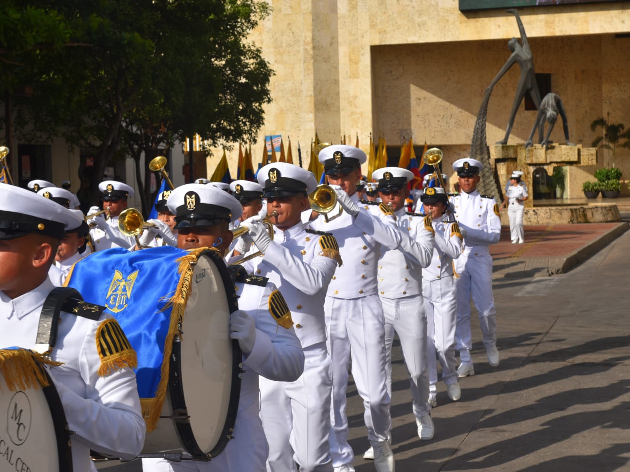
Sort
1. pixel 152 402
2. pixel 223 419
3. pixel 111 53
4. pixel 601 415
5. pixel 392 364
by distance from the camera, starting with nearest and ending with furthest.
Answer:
pixel 152 402 → pixel 223 419 → pixel 601 415 → pixel 392 364 → pixel 111 53

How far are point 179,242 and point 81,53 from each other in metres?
14.7

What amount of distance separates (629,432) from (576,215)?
81.4 feet

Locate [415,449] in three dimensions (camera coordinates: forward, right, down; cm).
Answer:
(709, 78, 166)

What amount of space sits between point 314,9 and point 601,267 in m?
31.9

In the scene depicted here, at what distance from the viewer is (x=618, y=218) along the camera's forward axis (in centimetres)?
3168

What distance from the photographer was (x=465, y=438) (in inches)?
287

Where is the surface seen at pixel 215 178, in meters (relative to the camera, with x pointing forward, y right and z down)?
(17.30, -1.90, -1.10)

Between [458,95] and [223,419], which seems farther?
[458,95]

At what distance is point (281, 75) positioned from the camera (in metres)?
48.0

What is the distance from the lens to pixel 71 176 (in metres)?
30.2

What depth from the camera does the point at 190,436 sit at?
3086mm

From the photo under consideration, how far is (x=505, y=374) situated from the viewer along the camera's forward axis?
9759 mm

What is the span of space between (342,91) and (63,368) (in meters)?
47.0

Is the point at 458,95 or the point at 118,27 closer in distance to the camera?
the point at 118,27

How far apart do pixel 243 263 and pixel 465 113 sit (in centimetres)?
4724

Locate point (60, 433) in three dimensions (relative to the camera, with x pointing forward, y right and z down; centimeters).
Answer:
(234, -66, 51)

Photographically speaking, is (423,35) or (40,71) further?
(423,35)

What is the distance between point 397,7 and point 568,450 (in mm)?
43160

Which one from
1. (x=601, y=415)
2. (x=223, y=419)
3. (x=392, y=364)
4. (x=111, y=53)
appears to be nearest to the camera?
(x=223, y=419)

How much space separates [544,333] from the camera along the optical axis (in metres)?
12.2

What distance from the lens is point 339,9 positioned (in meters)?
48.5

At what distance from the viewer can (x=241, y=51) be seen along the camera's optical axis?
102 feet
